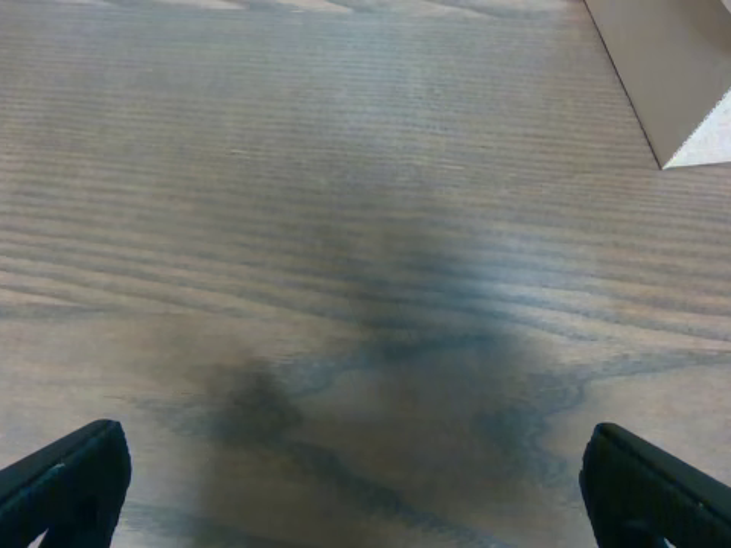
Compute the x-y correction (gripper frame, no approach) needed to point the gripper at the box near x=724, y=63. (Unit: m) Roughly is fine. 0.14 metres to the right / 0.06 metres up
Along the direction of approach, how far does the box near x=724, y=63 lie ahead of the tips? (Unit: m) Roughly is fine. Approximately 0.12 metres
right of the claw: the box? Yep
